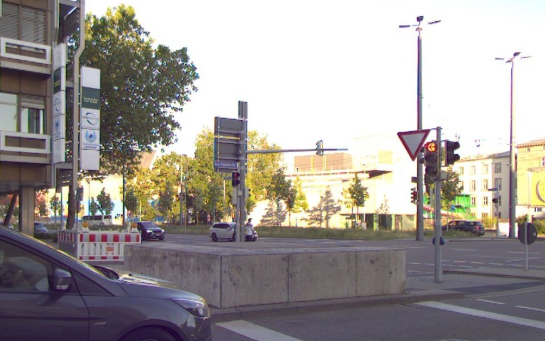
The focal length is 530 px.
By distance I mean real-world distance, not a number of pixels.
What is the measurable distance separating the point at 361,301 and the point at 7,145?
19.4 m

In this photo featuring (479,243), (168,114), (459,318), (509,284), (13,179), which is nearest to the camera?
(459,318)

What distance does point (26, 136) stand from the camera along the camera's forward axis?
24180 mm

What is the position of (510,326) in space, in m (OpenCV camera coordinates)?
(3.12, 2.00, 7.48)

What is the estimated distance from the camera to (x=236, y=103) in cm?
2876

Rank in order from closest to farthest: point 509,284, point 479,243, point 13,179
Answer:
point 509,284 → point 13,179 → point 479,243

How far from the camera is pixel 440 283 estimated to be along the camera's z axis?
11.7 m

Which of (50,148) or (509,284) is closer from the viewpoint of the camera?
(509,284)

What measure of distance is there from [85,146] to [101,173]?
23.3 metres

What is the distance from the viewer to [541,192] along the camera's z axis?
7775 cm

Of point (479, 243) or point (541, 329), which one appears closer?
point (541, 329)

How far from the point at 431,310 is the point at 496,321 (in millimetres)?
917

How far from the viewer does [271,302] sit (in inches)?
311

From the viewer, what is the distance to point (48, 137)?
23.8 meters

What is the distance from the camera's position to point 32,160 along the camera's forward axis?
24.3 meters

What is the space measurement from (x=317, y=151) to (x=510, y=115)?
74.4 ft

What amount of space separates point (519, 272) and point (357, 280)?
7034 millimetres

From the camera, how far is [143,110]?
33.0m

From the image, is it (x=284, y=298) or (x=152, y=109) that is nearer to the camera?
(x=284, y=298)

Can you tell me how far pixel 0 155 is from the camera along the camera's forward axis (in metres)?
22.4

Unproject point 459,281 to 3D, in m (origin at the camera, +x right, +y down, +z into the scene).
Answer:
(3.97, 2.33, 12.01)

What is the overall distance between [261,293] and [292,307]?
1.58 ft

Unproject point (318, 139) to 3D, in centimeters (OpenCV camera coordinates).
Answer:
(259, -172, 3262)
